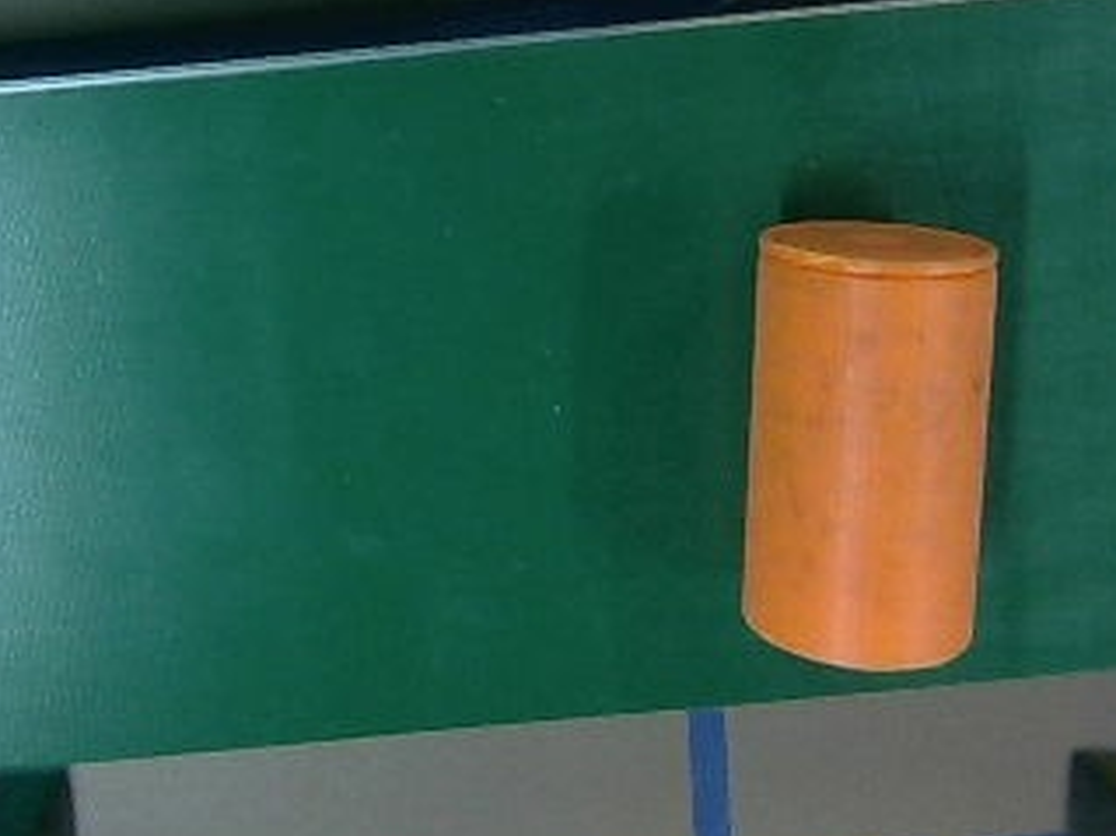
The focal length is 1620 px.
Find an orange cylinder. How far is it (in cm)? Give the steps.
Position in the image: (872, 330)
Edges: (851, 665), (881, 225)
Size in pixels = √((881 − 851)² + (665 − 225)²) = 441 px
True size ≈ 8.7 cm
Distance from the camera = focal length × true size / size in pixels = 1620 × 8.7 / 441 = 32.0 cm
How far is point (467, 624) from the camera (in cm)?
35.3
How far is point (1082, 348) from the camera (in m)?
0.346
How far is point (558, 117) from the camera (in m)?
0.334
